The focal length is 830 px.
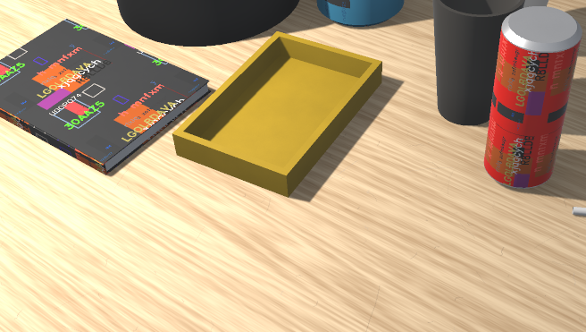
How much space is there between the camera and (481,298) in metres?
0.568

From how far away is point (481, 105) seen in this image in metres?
0.683

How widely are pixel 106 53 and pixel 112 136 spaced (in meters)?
0.125

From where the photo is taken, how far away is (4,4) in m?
0.891

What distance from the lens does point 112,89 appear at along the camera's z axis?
0.746 metres

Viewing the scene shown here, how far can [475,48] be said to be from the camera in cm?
63.8

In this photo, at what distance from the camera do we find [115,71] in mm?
767

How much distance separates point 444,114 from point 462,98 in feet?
0.101

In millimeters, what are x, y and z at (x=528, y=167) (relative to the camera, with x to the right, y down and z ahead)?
(175, 1, 622)

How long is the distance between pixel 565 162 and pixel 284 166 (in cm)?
22.3

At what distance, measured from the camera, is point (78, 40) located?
807mm

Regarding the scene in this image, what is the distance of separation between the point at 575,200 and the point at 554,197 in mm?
16

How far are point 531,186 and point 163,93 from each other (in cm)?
32.4

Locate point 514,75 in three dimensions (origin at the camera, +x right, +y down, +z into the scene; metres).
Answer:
(0.152, -0.062, 0.575)

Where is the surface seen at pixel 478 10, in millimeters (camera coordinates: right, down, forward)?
(152, -127, 685)

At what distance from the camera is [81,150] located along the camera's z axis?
687mm

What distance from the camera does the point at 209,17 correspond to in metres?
0.787
